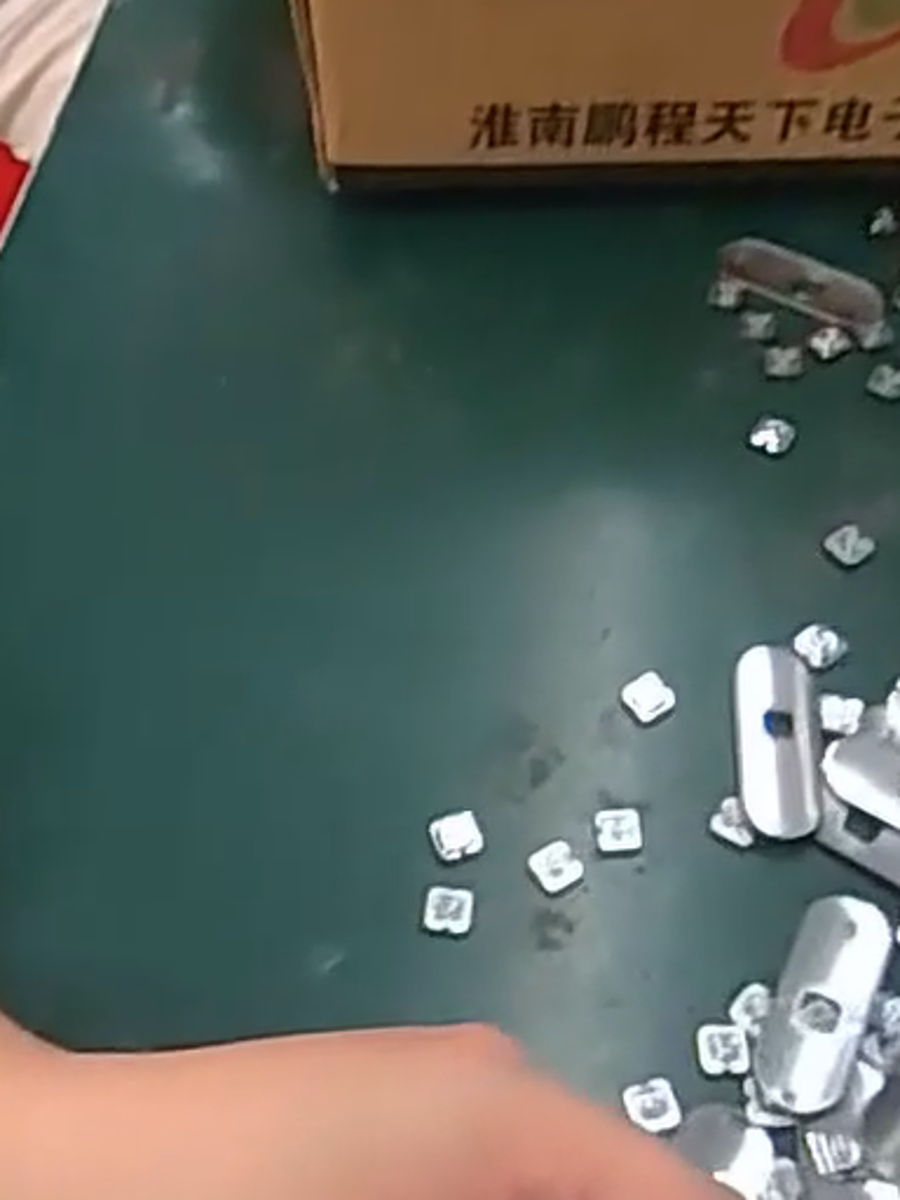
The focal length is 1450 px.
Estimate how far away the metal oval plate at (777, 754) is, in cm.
33.8
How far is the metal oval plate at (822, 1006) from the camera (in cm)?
30.1
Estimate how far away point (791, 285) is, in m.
0.424
